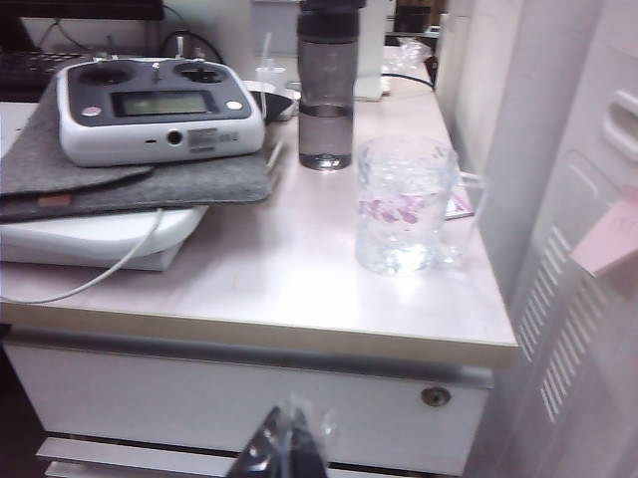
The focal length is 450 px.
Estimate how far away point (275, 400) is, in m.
0.396
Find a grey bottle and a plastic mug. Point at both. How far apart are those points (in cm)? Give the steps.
Grey bottle: pixel (326, 84), depth ≈ 51.5 cm
Plastic mug: pixel (404, 204), depth ≈ 33.4 cm
Offset in the image plane ≈ 16.2 cm
Depth offset = 51.5 − 33.4 = 18.1 cm
Straight-line distance = √(offset in the image plane² + depth offset²) = √(16.2² + 18.1²) = 24.3 cm
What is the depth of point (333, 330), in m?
0.332
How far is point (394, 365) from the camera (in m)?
0.369
